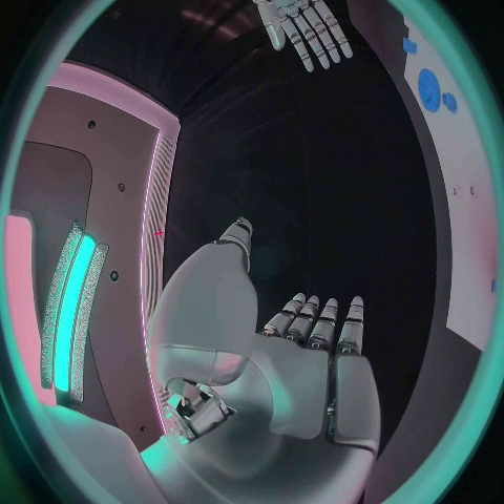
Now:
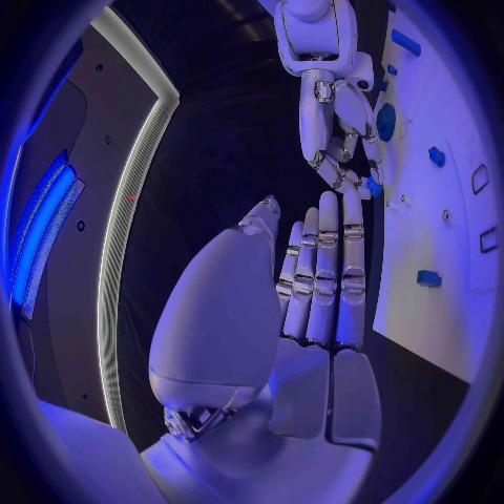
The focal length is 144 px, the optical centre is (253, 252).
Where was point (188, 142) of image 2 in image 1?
[200, 161]
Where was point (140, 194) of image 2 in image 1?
[165, 227]
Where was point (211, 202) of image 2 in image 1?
[240, 214]
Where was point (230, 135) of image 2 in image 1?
[242, 140]
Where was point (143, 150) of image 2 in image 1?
[158, 185]
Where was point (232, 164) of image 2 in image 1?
[253, 168]
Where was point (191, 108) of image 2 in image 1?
[194, 127]
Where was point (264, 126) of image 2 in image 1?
[275, 118]
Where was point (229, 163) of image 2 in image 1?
[249, 168]
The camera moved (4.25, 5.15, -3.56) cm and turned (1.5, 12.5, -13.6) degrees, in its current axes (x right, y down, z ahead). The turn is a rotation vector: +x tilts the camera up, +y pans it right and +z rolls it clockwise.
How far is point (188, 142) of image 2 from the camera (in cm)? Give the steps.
Same point in image 1: (200, 161)
Lens distortion: too large to triangulate
Estimated depth ≈ 88.5 cm
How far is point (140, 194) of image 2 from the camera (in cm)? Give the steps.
Same point in image 1: (165, 227)
Lens distortion: too large to triangulate
Estimated depth ≈ 103.4 cm
